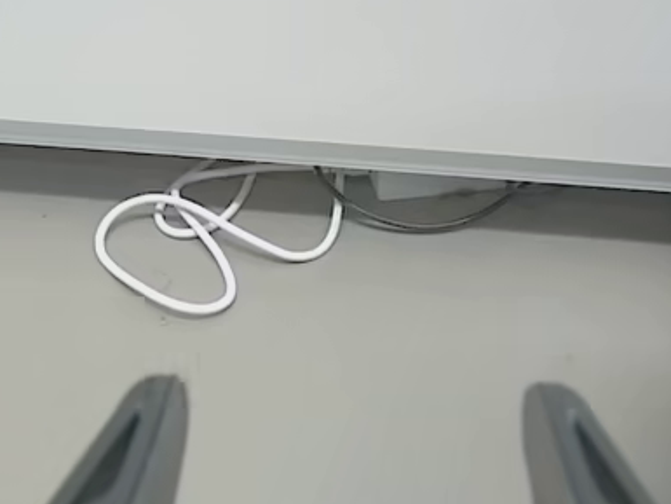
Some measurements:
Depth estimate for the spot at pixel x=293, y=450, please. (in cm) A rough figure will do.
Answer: 52 cm
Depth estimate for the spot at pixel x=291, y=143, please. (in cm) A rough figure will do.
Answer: 66 cm
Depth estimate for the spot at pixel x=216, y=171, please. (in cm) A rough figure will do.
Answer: 76 cm
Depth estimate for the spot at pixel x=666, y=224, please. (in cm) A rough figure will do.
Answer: 70 cm
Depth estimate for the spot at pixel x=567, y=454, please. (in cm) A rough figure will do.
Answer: 9 cm
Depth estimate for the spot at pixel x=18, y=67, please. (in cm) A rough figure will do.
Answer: 66 cm
